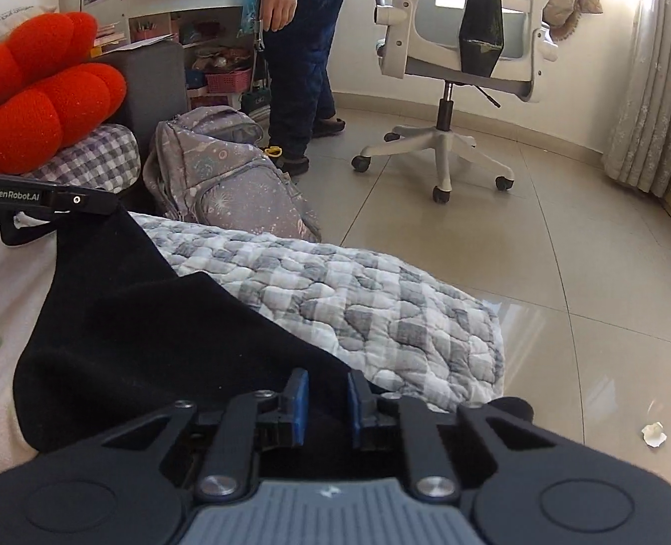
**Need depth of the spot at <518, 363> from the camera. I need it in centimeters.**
I'd say 74.0 cm.

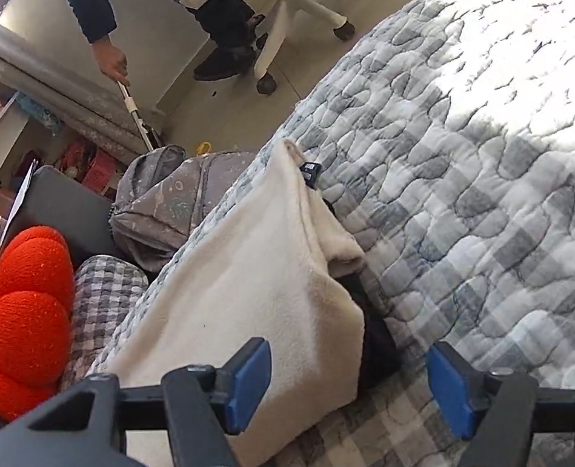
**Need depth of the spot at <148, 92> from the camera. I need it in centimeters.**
I'd say 206.6 cm.

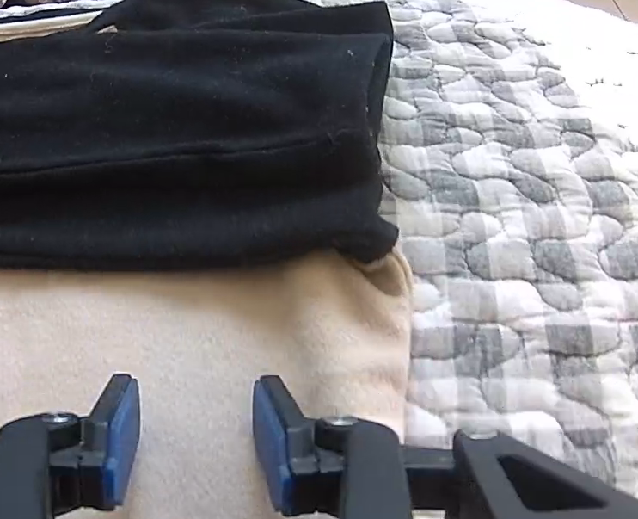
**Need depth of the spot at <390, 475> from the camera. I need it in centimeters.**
I'd say 8.2 cm.

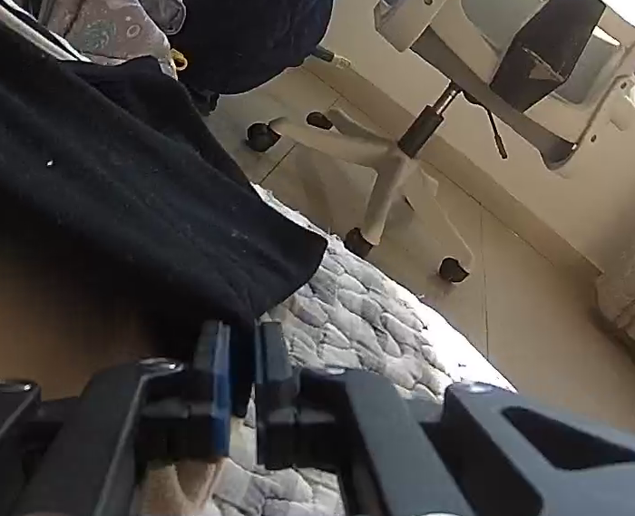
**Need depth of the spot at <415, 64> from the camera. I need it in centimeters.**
I'd say 210.6 cm.

